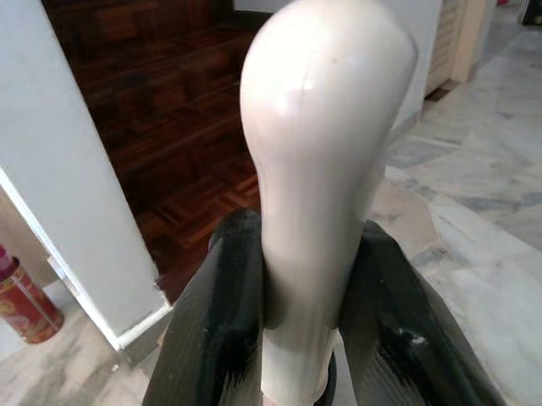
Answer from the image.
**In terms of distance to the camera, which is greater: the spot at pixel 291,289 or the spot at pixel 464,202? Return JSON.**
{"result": "spot at pixel 464,202"}

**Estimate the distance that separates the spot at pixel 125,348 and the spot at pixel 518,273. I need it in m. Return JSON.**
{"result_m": 1.051}

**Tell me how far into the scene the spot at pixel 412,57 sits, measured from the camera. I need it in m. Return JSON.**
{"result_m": 0.059}

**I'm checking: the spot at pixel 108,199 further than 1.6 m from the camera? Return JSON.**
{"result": false}

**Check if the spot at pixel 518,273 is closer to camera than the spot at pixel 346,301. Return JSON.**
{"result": false}

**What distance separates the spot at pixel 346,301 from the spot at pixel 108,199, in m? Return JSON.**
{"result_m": 0.662}

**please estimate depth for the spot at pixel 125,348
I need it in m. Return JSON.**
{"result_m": 0.807}

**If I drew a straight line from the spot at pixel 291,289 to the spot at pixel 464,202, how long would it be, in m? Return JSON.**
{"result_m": 1.335}

